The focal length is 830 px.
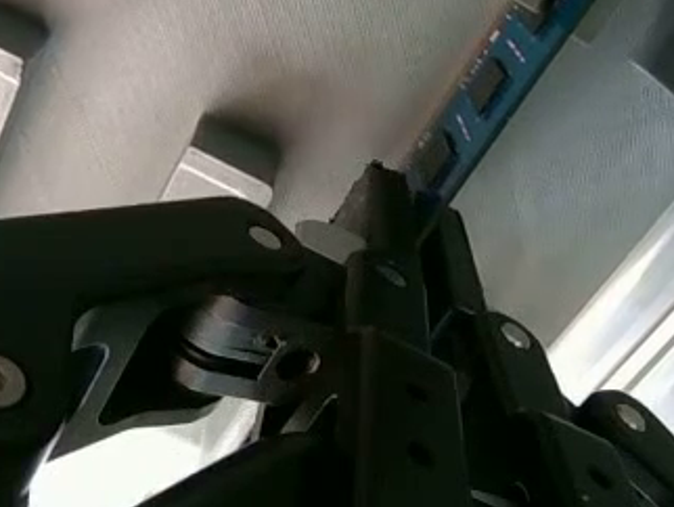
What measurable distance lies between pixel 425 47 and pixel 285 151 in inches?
1.28

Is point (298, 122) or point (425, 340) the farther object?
point (298, 122)

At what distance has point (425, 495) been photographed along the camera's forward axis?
3.15 inches

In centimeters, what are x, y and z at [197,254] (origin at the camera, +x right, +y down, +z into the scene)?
(-1.8, 0.0, 10.6)

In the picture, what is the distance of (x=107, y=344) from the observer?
97mm

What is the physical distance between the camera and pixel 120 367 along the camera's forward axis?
0.102 metres

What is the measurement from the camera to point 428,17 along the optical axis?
0.484 feet

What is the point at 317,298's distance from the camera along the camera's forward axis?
0.119 m

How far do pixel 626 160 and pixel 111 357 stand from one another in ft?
0.359

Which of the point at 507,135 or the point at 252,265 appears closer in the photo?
the point at 252,265

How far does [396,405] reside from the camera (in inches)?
3.57

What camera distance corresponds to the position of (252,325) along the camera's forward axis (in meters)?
0.110

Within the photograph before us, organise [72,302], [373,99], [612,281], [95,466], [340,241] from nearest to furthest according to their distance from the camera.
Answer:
1. [72,302]
2. [340,241]
3. [373,99]
4. [612,281]
5. [95,466]

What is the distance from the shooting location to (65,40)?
14.8 cm

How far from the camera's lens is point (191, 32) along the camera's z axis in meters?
0.148

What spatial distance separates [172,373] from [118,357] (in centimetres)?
1.2

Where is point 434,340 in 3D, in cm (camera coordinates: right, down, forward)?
(1.5, 1.4, 13.0)

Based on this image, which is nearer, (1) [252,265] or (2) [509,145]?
(1) [252,265]

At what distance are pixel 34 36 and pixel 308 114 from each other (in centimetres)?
5.0

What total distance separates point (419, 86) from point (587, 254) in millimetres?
52

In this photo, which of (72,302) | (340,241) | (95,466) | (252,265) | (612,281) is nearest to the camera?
(72,302)

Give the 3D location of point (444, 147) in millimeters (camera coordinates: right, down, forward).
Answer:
(19, -18, 146)
